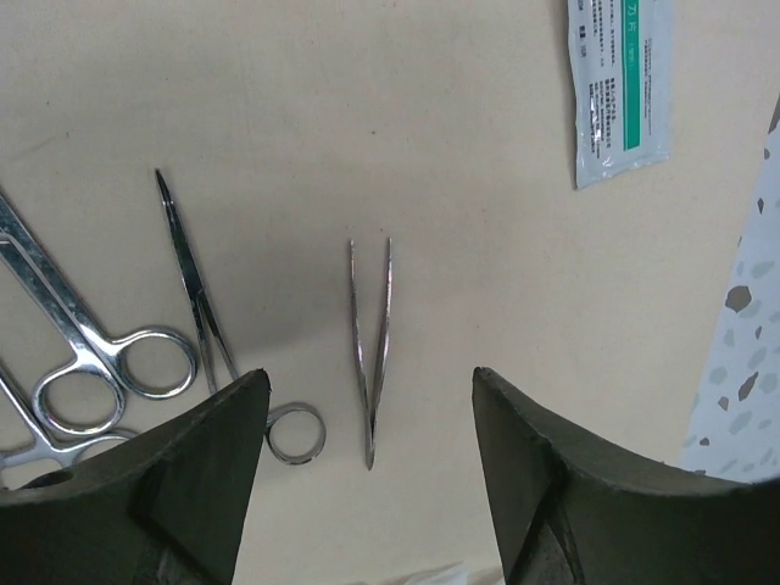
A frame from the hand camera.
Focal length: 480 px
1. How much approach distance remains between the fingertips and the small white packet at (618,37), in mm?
about 111 mm
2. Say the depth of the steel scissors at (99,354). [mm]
about 157 mm
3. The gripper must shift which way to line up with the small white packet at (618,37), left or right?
right
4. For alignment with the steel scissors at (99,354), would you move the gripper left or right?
left
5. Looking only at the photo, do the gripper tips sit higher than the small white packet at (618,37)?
no
